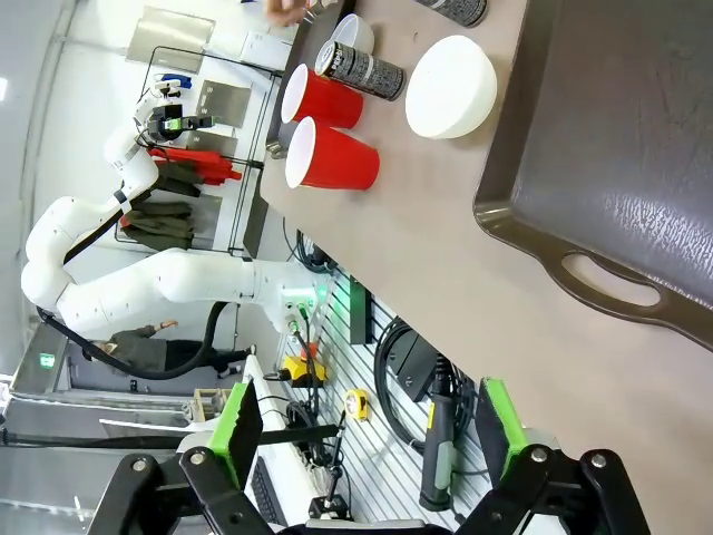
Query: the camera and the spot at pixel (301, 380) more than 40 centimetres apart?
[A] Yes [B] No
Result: A
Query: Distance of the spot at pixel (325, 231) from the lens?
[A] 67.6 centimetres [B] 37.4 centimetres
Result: A
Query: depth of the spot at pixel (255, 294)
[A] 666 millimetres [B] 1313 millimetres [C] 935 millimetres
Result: C
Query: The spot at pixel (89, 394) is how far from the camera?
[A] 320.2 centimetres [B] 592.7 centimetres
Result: A
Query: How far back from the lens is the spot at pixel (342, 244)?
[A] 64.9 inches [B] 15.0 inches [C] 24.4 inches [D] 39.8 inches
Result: C
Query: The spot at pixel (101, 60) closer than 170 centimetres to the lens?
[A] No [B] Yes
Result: A
